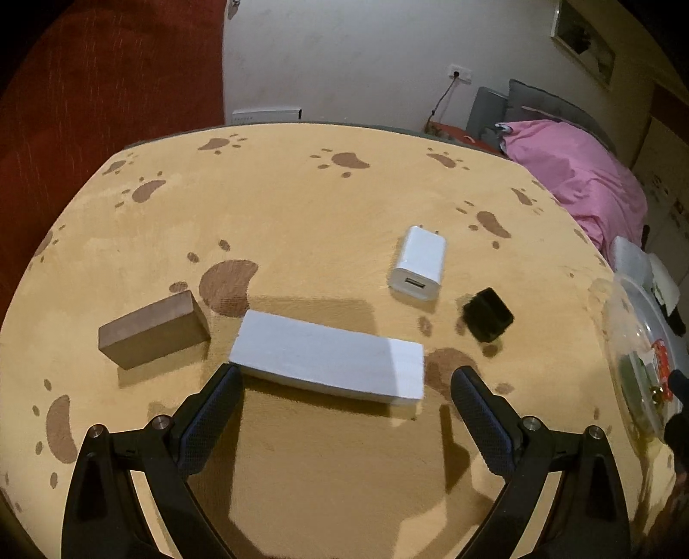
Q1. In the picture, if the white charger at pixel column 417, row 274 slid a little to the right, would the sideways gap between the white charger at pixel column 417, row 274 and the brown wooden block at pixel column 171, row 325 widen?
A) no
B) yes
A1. B

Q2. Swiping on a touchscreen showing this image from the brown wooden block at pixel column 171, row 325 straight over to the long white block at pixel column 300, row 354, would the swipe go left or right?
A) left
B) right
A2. B

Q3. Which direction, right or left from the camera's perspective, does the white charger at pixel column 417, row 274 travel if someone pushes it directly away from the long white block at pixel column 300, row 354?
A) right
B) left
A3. A

